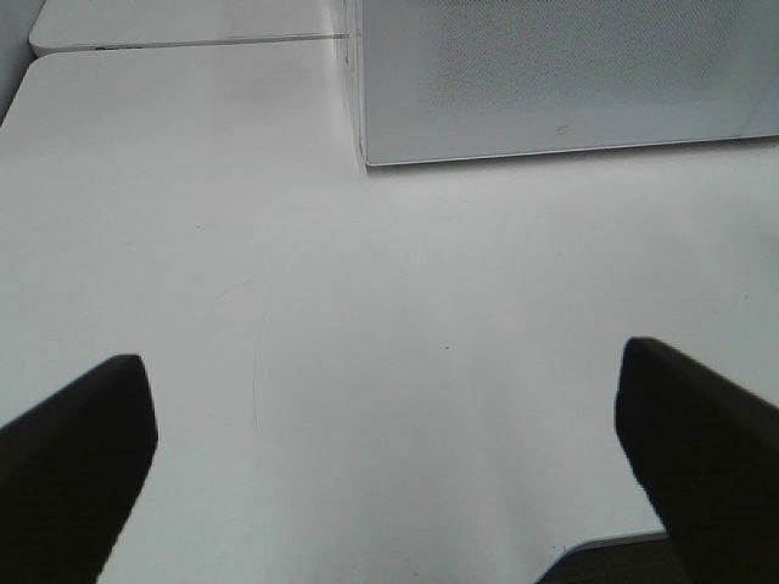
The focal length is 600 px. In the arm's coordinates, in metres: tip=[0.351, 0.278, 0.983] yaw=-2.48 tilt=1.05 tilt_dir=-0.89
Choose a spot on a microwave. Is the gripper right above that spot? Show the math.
Microwave: pixel (455, 79)
Where the gripper would land: below the picture
Offset right in the picture ≈ 0.057 m
Offset up in the picture ≈ 0.373 m
Picture right, in the arm's axes = (cos(yaw), sin(yaw)) = (cos(-2.48), sin(-2.48)) = (-0.789, -0.614)
Picture up, in the arm's axes = (-sin(yaw), cos(yaw)) = (0.614, -0.789)
Move = offset right × picture right + offset up × picture up = 0.057 × (-0.789, -0.614) + 0.373 × (0.614, -0.789) = (0.184, -0.329) m
Goal = tip + move = (0.351, 0.278) + (0.184, -0.329) = (0.535, -0.051) m
Length of the move = √(0.184² + (-0.329)²) = 0.377 m
Lined up (within 0.02 m)? 0.377 ≥ 0.02, so no
